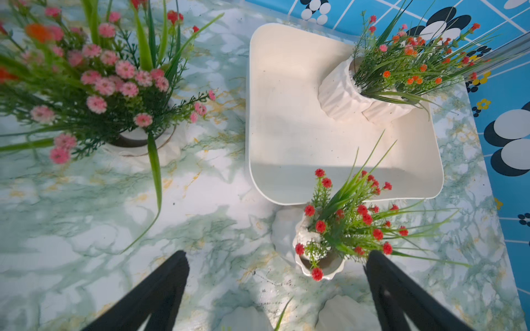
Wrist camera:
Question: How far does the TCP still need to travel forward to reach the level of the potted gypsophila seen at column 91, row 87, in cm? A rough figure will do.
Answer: 7

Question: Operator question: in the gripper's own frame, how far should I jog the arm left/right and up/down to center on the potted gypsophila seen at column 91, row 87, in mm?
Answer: 121 to the left, 70 up

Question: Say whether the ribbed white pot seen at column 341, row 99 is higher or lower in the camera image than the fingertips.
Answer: higher

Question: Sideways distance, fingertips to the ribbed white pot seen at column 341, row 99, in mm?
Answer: 119 to the right

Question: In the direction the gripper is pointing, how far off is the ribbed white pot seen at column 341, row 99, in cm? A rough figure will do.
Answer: 27

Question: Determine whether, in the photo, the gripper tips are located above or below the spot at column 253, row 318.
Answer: above

